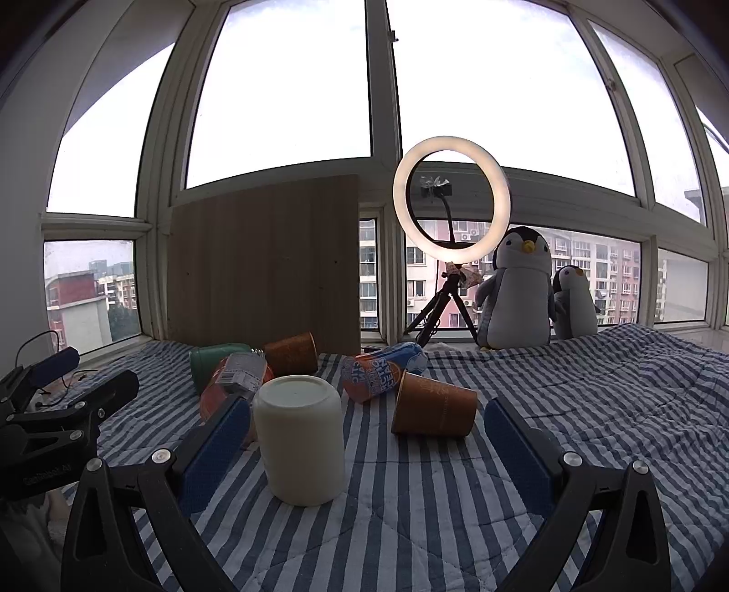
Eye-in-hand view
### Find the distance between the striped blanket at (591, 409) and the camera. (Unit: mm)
279 millimetres

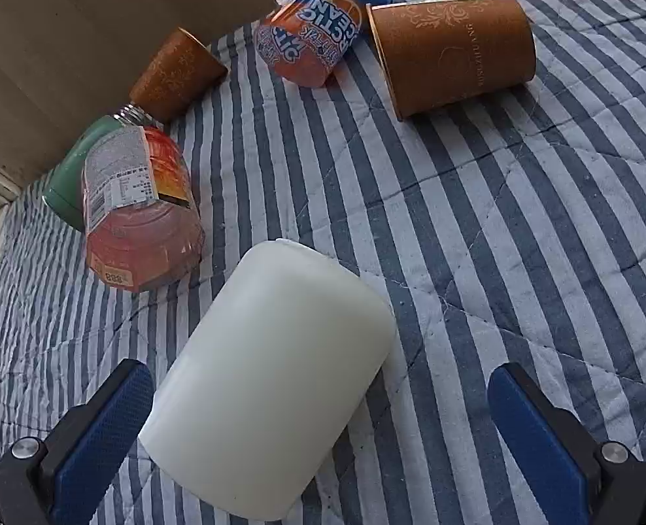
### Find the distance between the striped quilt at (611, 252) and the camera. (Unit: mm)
146 millimetres

